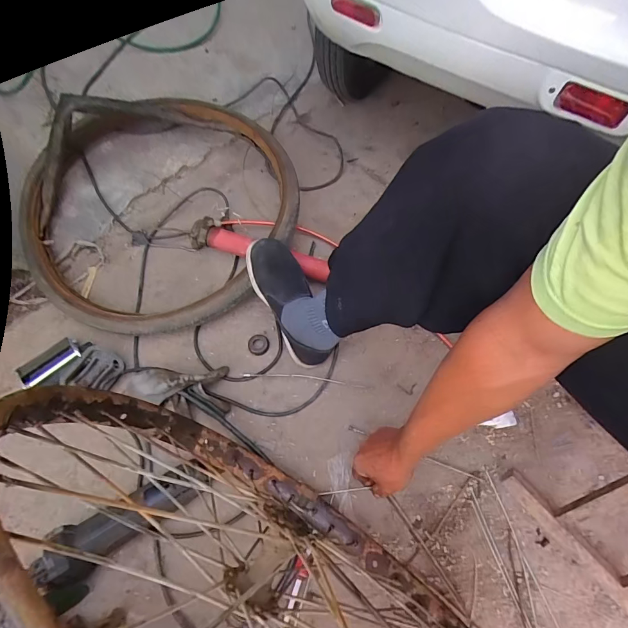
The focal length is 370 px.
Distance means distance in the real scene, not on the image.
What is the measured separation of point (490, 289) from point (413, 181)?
0.15 meters

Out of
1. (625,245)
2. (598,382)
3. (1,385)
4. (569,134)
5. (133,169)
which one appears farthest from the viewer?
(133,169)

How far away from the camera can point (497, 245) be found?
363 millimetres

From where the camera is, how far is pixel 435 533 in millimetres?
586

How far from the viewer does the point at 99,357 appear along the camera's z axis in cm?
67.3

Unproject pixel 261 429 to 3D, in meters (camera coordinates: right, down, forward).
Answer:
(-0.093, 0.206, 0.650)

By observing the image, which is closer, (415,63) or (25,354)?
(415,63)

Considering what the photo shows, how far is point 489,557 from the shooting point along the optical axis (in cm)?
57.4

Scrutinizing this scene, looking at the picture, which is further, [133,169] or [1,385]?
[133,169]

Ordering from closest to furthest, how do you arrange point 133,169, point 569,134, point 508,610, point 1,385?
point 569,134
point 508,610
point 1,385
point 133,169

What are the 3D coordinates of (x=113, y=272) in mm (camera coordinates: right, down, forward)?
(-430, -89, 786)

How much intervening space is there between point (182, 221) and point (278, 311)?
1.378ft

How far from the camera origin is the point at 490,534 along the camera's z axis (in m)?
0.59

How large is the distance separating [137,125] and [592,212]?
3.073ft

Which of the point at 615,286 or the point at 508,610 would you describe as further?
the point at 508,610

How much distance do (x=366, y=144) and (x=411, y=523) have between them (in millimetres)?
894

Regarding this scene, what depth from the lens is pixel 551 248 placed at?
272mm

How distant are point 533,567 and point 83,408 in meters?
0.69

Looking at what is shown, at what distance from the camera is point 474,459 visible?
63.5 cm

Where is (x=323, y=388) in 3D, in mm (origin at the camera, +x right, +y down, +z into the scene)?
(18, 138, 677)

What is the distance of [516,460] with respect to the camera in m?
0.64

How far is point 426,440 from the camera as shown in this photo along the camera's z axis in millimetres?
444

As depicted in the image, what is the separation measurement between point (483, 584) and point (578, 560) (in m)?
0.15
